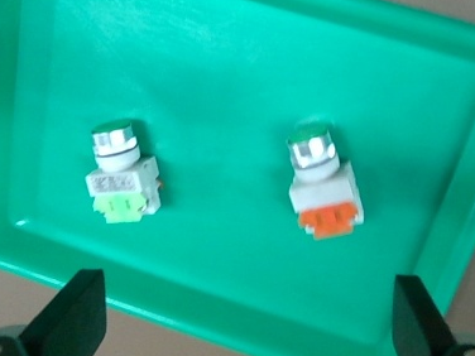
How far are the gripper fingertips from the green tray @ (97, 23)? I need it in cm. 21.9 cm.
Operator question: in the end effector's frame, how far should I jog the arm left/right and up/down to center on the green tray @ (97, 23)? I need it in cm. Left: 10.7 cm, up: 10.9 cm.
